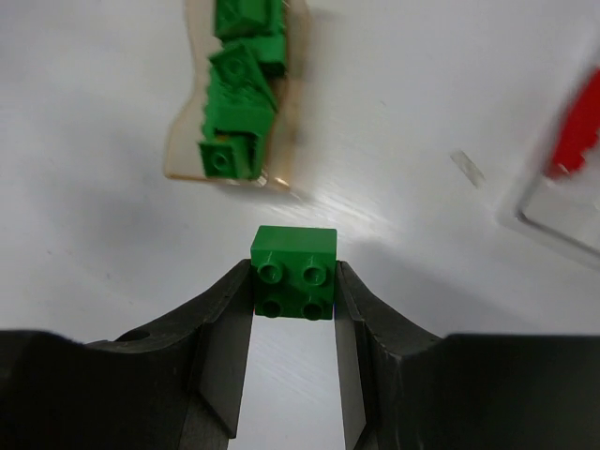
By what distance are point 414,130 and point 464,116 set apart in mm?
37

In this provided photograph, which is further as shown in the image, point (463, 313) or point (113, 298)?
point (113, 298)

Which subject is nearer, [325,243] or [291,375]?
[325,243]

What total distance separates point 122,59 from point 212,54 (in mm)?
140

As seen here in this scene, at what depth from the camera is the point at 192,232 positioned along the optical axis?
32.7 centimetres

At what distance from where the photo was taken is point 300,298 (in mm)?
139

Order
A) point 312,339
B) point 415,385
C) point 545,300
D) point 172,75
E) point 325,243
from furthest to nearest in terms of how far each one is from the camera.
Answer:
point 172,75 > point 312,339 > point 545,300 > point 325,243 > point 415,385

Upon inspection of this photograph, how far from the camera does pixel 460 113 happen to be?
275 millimetres

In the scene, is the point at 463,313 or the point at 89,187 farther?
the point at 89,187

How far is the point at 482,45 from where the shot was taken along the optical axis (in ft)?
0.896

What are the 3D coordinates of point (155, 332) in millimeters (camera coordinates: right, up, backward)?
(-32, -23, -76)

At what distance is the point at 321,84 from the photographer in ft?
0.996

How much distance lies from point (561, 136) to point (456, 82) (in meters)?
0.086

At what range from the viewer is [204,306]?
0.095m

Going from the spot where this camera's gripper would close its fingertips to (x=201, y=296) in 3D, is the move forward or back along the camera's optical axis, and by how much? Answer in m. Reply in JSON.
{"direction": "back", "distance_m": 0.046}

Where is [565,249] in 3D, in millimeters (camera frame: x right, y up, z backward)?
(179, -19, -253)

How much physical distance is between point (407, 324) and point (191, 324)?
0.159 feet

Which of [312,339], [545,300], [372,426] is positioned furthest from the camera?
[312,339]

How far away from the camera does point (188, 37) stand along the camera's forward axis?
337 millimetres

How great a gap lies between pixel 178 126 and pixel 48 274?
0.203 metres

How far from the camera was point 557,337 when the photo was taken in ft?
0.111

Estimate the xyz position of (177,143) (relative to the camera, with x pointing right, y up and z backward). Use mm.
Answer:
(-119, 72, -334)

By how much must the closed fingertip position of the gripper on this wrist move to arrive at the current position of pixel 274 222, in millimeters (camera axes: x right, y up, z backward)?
(-23, 19, -159)

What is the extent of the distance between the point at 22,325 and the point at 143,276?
156mm

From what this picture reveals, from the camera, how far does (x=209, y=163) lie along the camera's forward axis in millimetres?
282

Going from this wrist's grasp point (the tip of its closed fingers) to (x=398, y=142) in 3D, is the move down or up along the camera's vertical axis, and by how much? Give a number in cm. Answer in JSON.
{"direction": "up", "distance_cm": 8.1}

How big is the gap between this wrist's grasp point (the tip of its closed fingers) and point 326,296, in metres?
0.019
